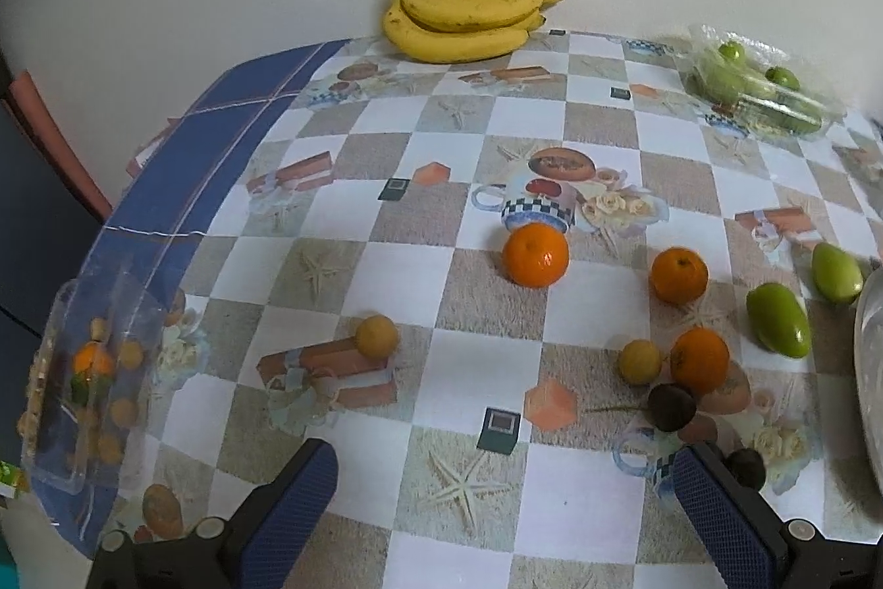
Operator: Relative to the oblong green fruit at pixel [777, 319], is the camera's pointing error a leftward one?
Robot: yes
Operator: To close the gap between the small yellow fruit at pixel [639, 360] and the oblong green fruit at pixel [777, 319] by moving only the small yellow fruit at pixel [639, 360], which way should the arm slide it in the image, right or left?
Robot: right
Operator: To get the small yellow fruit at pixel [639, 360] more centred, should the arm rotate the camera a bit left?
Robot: no
